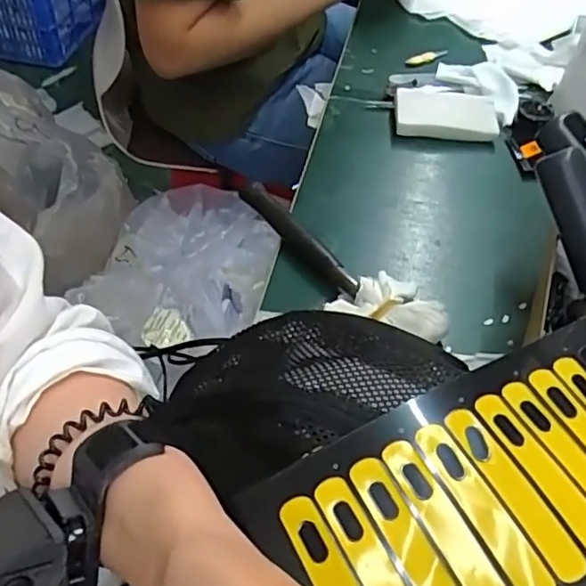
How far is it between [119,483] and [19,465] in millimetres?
92

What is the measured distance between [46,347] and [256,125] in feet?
1.963

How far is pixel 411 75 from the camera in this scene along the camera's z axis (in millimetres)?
668

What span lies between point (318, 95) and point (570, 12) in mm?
547

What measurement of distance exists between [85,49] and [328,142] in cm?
171.3

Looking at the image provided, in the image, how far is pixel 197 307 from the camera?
2.778 feet

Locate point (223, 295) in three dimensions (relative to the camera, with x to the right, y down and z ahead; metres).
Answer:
(-0.096, 0.003, 0.837)

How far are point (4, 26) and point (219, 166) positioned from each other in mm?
1268

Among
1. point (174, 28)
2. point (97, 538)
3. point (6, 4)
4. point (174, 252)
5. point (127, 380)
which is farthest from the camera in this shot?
point (6, 4)

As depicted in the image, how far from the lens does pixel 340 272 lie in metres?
0.473

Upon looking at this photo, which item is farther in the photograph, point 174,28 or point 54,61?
point 54,61

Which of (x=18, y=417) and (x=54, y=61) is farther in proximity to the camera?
(x=54, y=61)

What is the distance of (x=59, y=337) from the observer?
0.323 meters

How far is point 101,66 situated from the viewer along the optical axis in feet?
2.846

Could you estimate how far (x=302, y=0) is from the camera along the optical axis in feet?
2.499

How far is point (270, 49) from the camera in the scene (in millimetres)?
805

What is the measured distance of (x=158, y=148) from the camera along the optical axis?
0.951 m

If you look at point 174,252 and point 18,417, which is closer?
point 18,417

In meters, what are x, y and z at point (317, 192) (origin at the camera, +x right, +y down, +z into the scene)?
(0.023, -0.094, 0.563)

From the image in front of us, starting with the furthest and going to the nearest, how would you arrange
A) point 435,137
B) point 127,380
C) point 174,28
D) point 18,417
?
1. point 174,28
2. point 435,137
3. point 127,380
4. point 18,417

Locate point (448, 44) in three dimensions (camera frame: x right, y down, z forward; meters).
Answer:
(0.186, -0.298, 0.718)

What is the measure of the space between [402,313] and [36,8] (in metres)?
1.752

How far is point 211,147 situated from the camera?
0.903 m
